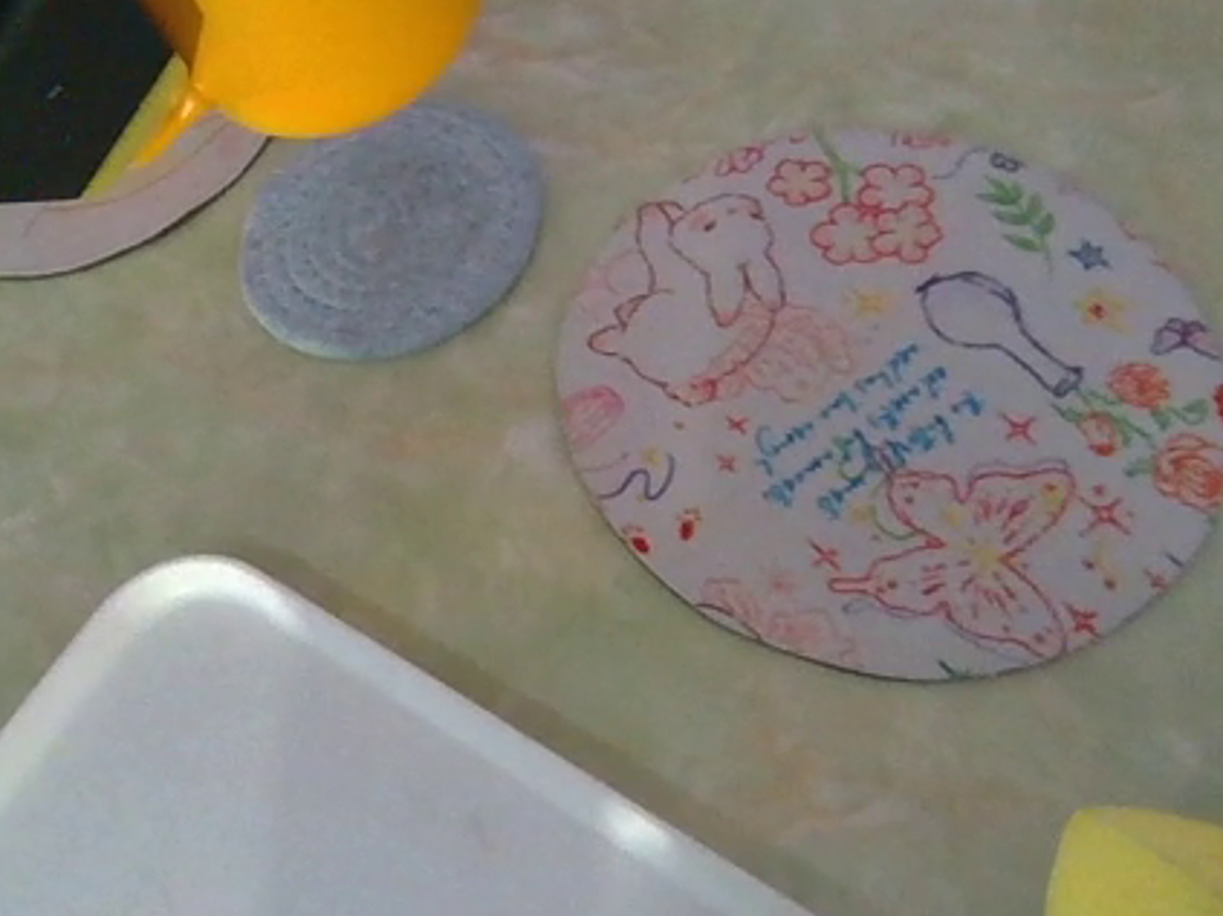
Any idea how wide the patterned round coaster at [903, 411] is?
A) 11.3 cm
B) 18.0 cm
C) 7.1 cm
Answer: B) 18.0 cm
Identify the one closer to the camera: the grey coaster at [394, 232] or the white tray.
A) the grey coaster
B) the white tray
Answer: B) the white tray
